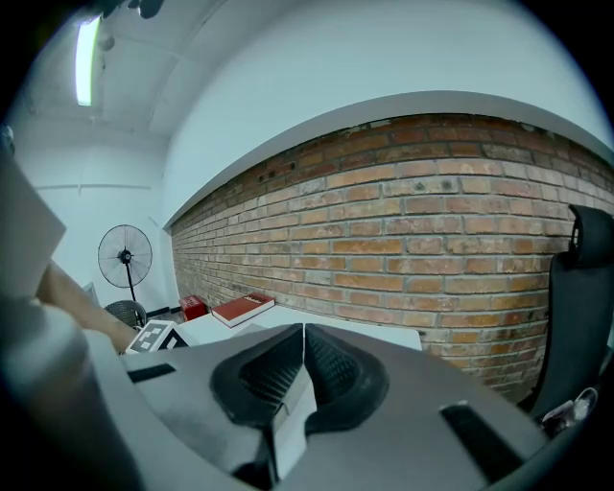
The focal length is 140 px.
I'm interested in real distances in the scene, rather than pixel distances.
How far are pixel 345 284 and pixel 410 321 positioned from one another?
0.807 feet

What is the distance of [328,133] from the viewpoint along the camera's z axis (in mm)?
460

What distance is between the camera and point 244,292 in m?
0.780

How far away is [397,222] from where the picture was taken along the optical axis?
0.383 meters

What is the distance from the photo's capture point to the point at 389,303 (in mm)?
408

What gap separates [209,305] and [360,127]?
156.5 centimetres

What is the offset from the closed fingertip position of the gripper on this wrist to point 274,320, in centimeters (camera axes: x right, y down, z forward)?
(-11.8, 22.9, 41.0)

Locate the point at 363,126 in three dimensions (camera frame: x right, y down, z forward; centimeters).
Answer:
(19.2, -41.9, 39.4)

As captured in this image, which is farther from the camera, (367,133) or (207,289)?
(207,289)

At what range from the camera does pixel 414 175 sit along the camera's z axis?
34.0 cm

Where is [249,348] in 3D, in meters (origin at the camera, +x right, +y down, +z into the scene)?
(-0.031, 0.055, 0.067)

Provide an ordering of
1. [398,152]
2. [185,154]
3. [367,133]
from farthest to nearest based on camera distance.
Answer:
[185,154] > [367,133] > [398,152]

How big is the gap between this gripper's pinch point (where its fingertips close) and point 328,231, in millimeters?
415

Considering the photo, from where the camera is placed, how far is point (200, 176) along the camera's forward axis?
736mm

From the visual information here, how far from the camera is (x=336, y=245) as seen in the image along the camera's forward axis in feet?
1.603

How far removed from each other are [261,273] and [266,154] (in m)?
0.541

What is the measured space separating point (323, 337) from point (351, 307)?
0.442 meters

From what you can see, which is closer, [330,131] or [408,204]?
[408,204]

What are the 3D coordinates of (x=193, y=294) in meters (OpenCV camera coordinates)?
(-1.282, 0.533, 1.343)

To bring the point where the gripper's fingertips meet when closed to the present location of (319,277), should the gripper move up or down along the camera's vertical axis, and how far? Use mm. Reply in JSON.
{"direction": "down", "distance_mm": 59}

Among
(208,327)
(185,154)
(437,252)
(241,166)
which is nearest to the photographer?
(437,252)

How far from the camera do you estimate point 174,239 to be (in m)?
1.676

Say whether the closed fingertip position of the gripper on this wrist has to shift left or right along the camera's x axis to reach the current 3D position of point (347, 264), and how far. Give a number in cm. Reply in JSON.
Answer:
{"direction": "right", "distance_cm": 14.2}

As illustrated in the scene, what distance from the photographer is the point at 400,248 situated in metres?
0.384

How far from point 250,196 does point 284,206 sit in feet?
0.788

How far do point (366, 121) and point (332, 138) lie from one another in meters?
0.144

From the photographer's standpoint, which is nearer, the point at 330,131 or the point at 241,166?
the point at 330,131
